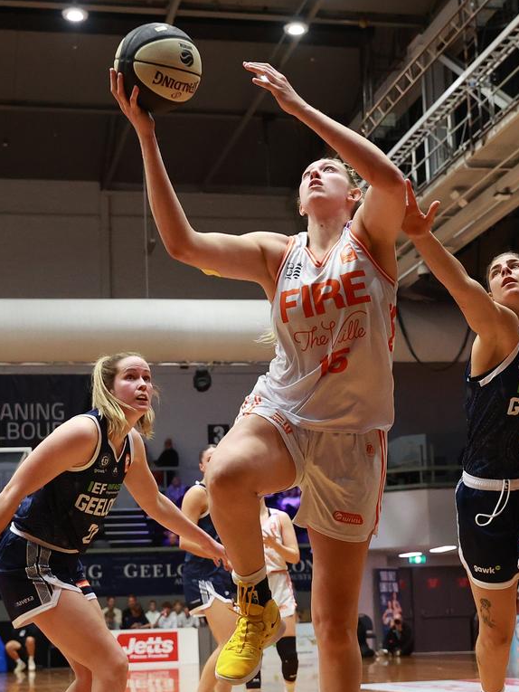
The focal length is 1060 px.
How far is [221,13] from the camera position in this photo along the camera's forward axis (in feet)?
52.7

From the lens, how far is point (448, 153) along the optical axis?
47.4 feet

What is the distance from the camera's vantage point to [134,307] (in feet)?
54.6

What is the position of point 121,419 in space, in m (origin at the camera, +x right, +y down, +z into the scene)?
(-0.58, 0.31, 4.43)

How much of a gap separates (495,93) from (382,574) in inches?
518

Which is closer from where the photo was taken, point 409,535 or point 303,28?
point 303,28

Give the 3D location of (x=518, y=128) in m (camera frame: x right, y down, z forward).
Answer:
(3.05, -2.55, 12.58)

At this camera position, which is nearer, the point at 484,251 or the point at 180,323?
the point at 180,323

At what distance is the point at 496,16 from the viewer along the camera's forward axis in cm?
1425

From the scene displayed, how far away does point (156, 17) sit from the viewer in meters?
16.5

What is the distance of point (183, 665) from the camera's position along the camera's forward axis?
18.2 metres

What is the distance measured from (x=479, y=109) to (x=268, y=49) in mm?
5957

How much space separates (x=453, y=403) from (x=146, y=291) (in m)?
8.13

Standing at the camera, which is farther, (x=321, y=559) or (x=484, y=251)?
(x=484, y=251)

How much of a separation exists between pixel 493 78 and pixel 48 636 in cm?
1115

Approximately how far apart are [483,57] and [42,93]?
33.2 feet

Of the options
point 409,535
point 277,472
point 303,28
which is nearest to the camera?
point 277,472

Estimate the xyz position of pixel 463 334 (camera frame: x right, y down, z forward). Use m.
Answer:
(3.71, -0.21, 19.28)

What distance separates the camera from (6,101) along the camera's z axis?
20.0 metres

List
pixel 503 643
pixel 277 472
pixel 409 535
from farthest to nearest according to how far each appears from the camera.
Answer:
pixel 409 535 → pixel 503 643 → pixel 277 472

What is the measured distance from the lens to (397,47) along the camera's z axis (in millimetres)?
17537

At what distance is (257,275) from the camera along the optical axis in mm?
3562

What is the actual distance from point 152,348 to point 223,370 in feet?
25.5
